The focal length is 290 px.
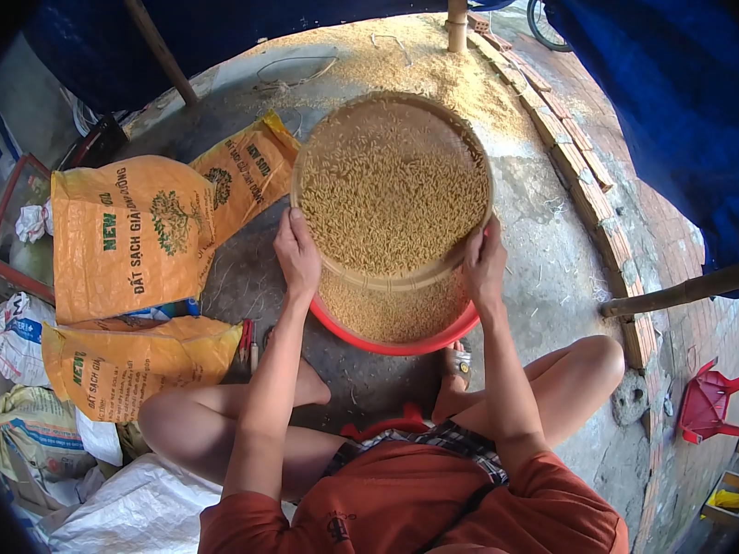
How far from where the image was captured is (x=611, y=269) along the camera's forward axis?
689 millimetres

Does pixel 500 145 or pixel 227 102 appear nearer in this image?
pixel 500 145

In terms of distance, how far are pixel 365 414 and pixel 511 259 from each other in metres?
0.58

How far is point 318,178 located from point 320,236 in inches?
3.20

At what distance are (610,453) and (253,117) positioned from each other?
1.78 meters

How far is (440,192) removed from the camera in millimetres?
347

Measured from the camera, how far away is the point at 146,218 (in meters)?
0.46

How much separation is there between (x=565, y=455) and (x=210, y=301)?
3.781 feet

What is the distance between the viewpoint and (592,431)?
0.58 metres

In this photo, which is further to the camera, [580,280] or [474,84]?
[474,84]

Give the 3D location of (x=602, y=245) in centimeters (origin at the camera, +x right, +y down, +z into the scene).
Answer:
(78.0, -10.4, 71.0)

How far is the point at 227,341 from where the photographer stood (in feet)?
2.08

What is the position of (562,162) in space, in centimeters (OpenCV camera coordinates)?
(70.1, -42.1, 79.9)

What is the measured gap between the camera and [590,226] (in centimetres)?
74.2

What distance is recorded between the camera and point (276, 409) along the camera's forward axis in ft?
1.10

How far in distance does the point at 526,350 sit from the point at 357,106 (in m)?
0.71

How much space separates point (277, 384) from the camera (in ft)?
1.12

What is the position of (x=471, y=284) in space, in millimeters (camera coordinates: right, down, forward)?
(136, 10, 363)

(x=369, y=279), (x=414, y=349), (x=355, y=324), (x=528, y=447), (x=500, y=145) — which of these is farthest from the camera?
(x=500, y=145)

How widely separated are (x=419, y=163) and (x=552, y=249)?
663 millimetres

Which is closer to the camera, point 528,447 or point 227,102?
point 528,447

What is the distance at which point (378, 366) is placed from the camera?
2.224 feet

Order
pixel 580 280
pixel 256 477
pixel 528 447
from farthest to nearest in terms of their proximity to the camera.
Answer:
1. pixel 580 280
2. pixel 528 447
3. pixel 256 477
